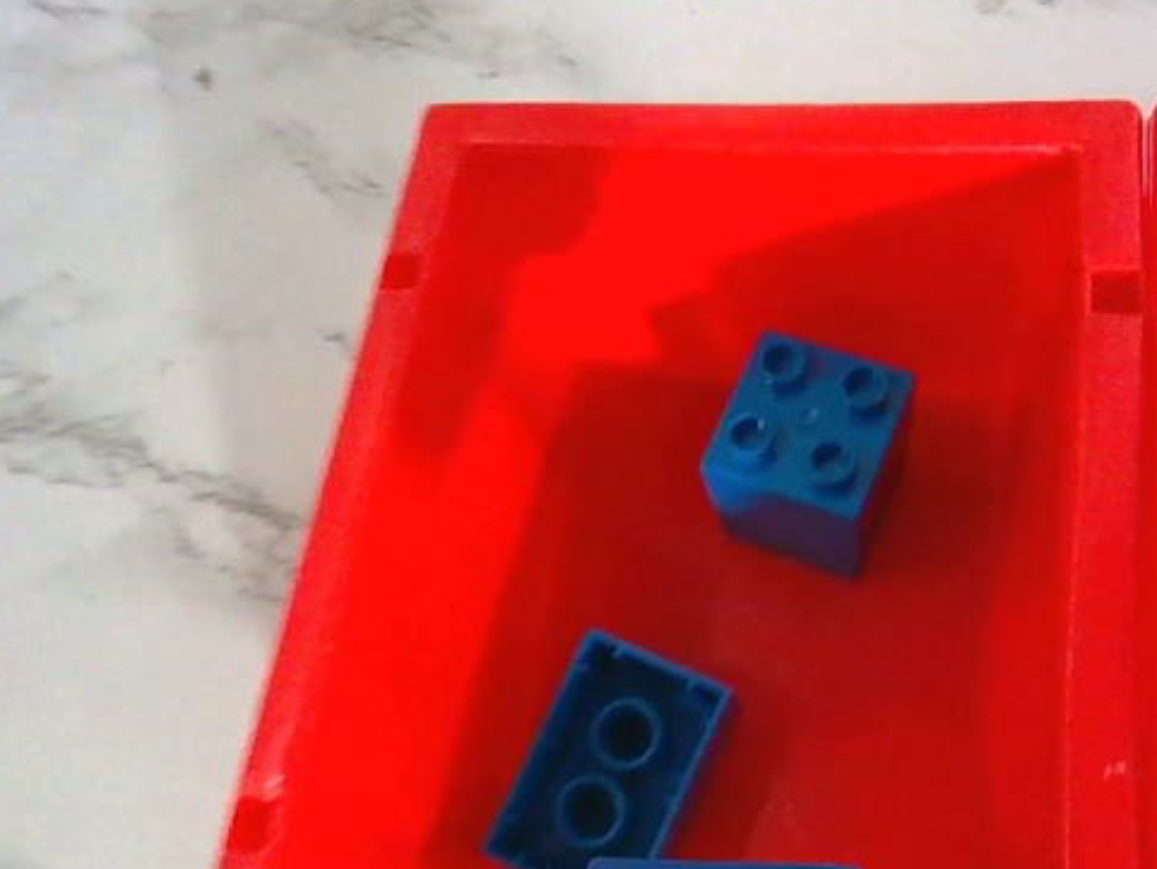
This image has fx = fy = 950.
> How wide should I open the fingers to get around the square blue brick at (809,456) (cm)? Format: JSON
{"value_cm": 3.2}
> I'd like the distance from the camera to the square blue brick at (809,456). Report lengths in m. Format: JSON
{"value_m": 0.173}
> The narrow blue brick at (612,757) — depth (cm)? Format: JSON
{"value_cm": 18.1}
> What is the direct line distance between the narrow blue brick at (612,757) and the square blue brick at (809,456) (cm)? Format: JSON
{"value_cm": 6.8}
